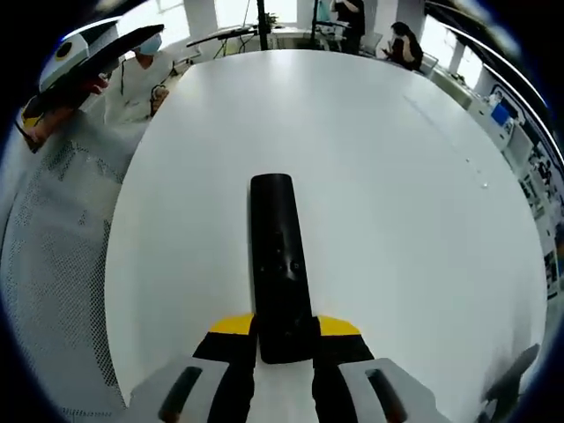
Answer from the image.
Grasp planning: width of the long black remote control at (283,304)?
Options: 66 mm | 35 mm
35 mm

